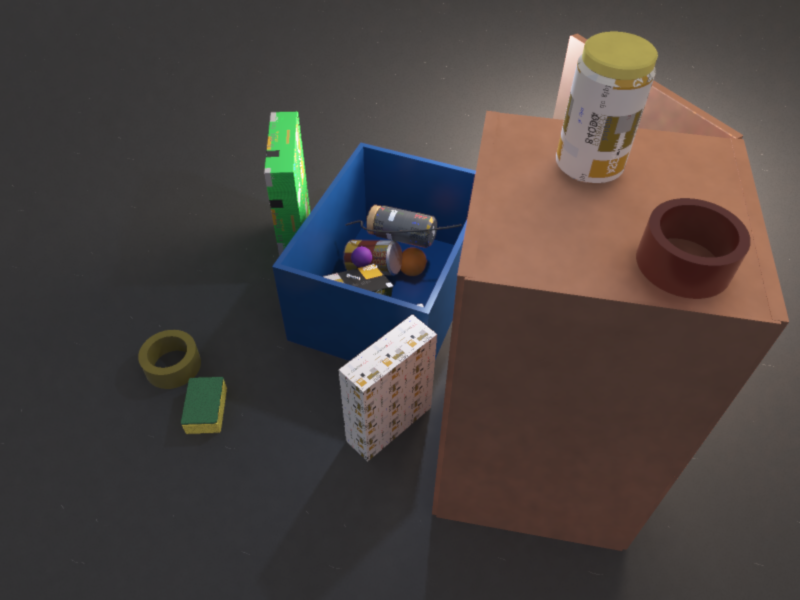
1. Estimate depth: the jar at (401, 223). Measure in metres.
about 1.39 metres
2. Distance from the sponge at (204, 405) to the box at (286, 177)? Measure in metres.
about 0.45 metres
3. Does the camera see the spot at pixel (318, 59) at a greater distance than the can at (380, 253)?
yes
4. I need the actual distance from the can at (380, 253) to the jar at (401, 223), not the on-screen one. Measure in metres.
about 0.08 metres
5. The sponge at (204, 405) is less than 0.73 metres from camera, true?
no
